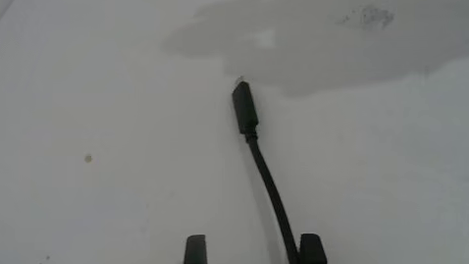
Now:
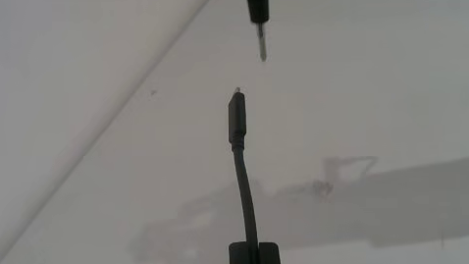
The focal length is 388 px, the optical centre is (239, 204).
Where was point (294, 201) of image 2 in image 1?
[335, 36]
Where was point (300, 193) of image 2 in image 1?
[344, 25]
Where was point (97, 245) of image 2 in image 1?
[54, 90]
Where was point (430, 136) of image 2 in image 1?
out of view
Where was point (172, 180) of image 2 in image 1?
[157, 1]
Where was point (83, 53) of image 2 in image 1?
out of view
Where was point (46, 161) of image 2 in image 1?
out of view
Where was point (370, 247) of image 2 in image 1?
[445, 108]
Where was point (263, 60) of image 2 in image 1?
out of view
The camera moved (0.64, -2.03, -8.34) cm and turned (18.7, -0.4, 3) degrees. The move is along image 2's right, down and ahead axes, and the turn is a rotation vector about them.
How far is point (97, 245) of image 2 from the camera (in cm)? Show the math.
Same point in image 1: (54, 90)
Lens distortion: small
With the camera's turn undone = (54, 90) rotated by (-18.7, 0.4, -3) degrees = (62, 229)
Shift in x = 62 - 97 = -35 px
Pixels from centre = 62 - 239 = -177 px
Depth = (focal length * move right - pixels from centre * move ahead) / shift = (388 * 0.64 - (-177) * (-8.34)) / (-35) = (248.32 - 1476.18) / (-35) = -1227.86 / (-35) = 35.1 cm
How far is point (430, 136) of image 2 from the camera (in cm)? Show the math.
Same point in image 1: out of view, so can't triangulate
Depth ≈ 33.2 cm
